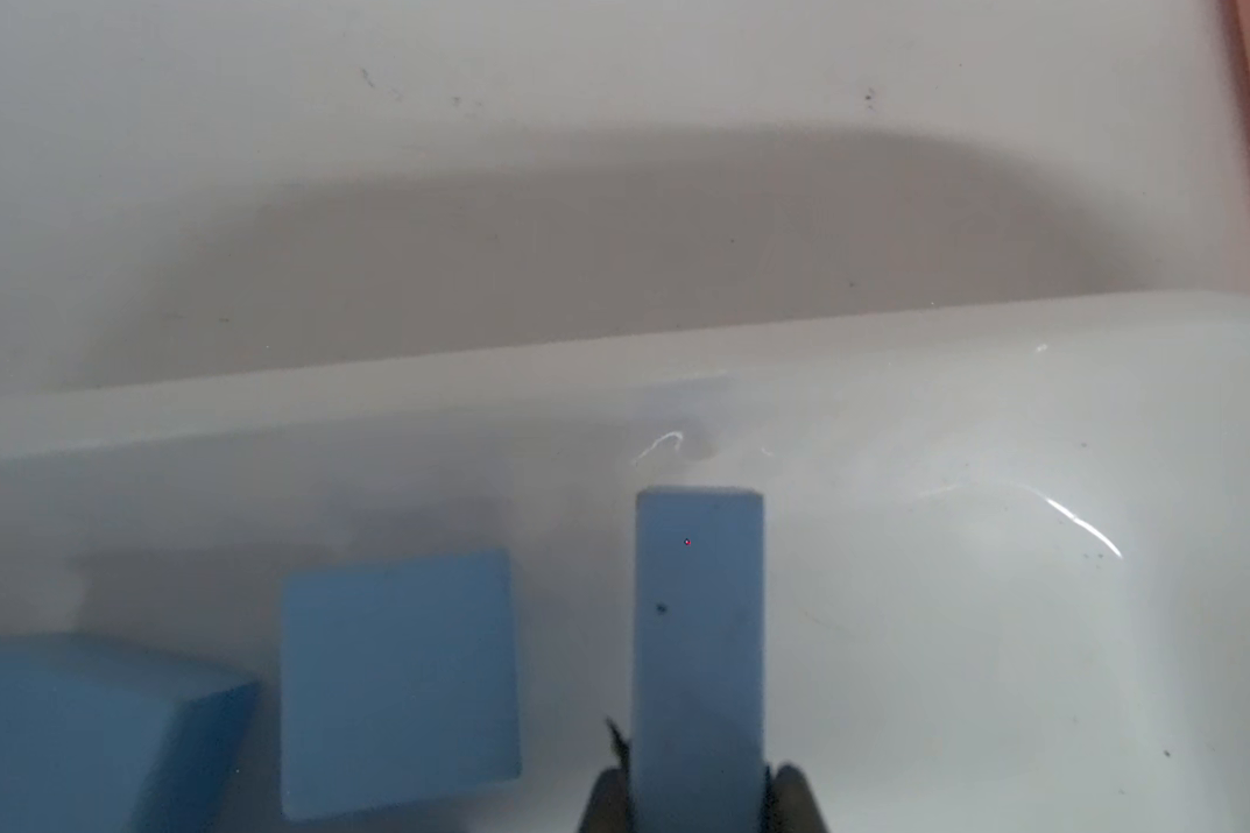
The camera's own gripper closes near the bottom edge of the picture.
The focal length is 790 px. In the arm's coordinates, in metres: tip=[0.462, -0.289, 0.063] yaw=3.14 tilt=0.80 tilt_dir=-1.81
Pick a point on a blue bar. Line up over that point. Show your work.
Blue bar: at (698, 619)
Going straight down, the gripper lands at: (695, 802)
Error right in the picture ≈ -0.004 m
Error up in the picture ≈ 0.020 m
Picture right, in the arm's axes = (cos(yaw), sin(yaw)) = (cos(3.14), sin(3.14)) = (-1.000, 0.002)
Picture up, in the arm's axes = (-sin(yaw), cos(yaw)) = (-0.002, -1.000)
Move = error right * picture right + error up * picture up = -0.004 * (-1.000, 0.002) + 0.020 * (-0.002, -1.000) = (0.004, -0.020) m
Goal = tip + move = (0.462, -0.289) + (0.004, -0.020) = (0.466, -0.309) m
Distance to move = sqrt(0.004^2 + (-0.020)^2) = 0.02040 m
Lined up already (within 0.02 m)? 0.02040 >= 0.02, so no
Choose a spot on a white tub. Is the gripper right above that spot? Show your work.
White tub: at (1157, 353)
Going straight down, the gripper lands at: (695, 802)
Error right in the picture ≈ 0.065 m
Error up in the picture ≈ 0.053 m
Picture right, in the arm's axes = (cos(yaw), sin(yaw)) = (cos(3.14), sin(3.14)) = (-1.000, 0.002)
Picture up, in the arm's axes = (-sin(yaw), cos(yaw)) = (-0.002, -1.000)
Move = error right * picture right + error up * picture up = 0.065 * (-1.000, 0.002) + 0.053 * (-0.002, -1.000) = (-0.065, -0.053) m
Goal = tip + move = (0.462, -0.289) + (-0.065, -0.053) = (0.397, -0.342) m
Distance to move = sqrt((-0.065)^2 + (-0.053)^2) = 0.084 m
Lined up (within 0.02 m)? 0.084 >= 0.02, so no
